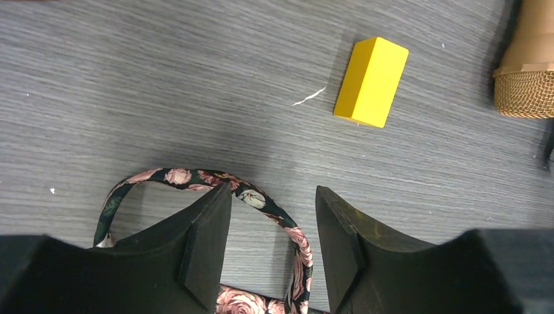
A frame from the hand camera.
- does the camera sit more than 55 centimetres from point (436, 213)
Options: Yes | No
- No
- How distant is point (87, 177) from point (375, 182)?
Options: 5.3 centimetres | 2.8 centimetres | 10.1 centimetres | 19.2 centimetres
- 19.2 centimetres
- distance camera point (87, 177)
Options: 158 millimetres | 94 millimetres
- 158 millimetres
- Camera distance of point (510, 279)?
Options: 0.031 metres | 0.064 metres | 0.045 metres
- 0.031 metres
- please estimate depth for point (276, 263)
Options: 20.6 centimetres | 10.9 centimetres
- 20.6 centimetres
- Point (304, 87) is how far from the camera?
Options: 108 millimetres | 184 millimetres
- 184 millimetres
